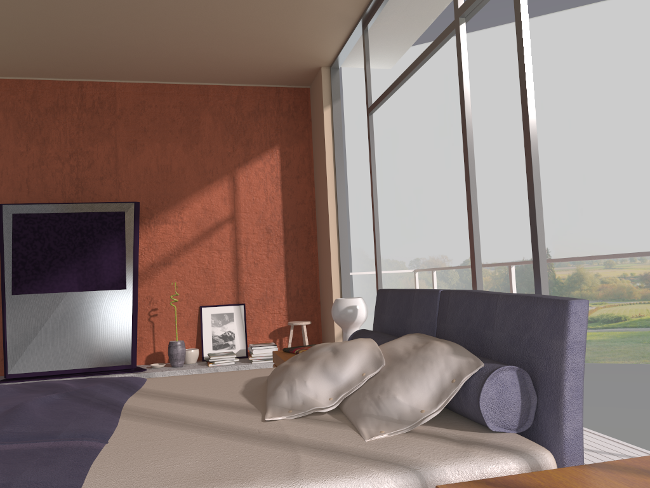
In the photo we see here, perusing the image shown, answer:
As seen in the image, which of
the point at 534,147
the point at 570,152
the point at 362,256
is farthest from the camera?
the point at 362,256

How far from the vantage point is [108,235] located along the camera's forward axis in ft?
17.2

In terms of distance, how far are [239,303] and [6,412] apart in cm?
388

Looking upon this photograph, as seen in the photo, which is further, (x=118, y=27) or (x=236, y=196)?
(x=236, y=196)

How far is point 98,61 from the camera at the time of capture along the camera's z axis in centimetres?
525

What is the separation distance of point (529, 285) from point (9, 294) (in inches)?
741

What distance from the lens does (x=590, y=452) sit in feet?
9.45

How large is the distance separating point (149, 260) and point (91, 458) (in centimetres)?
434

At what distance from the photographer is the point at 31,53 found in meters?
5.01

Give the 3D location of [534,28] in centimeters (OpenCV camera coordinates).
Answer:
(778, -799, 2093)

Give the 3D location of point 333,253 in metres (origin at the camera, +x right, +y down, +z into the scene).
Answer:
(0.08, 0.10, 5.53)

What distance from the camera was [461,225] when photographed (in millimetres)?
21869

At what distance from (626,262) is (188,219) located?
17.9 m

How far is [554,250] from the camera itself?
20342 millimetres

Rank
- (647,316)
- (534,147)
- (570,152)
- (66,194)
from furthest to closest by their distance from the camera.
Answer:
(570,152)
(647,316)
(66,194)
(534,147)

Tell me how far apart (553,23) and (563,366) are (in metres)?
22.3

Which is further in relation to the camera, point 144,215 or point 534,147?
point 144,215

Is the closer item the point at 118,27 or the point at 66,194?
the point at 118,27

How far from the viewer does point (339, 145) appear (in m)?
5.60

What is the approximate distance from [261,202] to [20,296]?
2.43m

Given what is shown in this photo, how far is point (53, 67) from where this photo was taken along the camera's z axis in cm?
533

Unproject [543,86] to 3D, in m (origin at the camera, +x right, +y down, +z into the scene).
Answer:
(8.02, -5.78, 20.71)

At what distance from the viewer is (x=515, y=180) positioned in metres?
21.0
